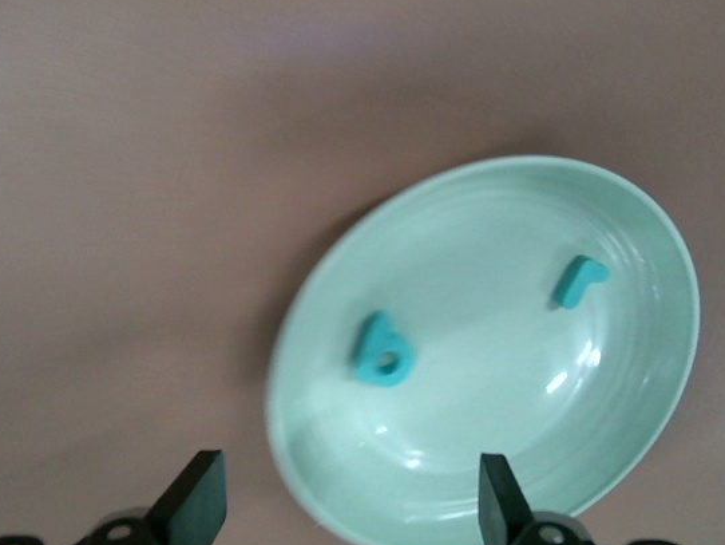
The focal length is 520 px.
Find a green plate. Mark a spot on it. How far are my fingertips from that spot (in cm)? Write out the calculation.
Where the fingertips would meet: pixel (355, 472), depth ≈ 16.4 cm
Green plate: pixel (494, 415), depth ≈ 25.9 cm
Ahead = object depth − fingertip depth = 25.9 − 16.4 = 9.5 cm
Right of the fingertips ≈ 6.3 cm
Down from the fingertips ≈ 0.6 cm
Total distance = √(ahead² + right² + down²) = √(9.5² + 6.3² + 0.6²) = 11.4 cm
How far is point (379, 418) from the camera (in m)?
0.241
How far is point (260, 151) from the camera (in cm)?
19.3
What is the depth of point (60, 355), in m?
0.203
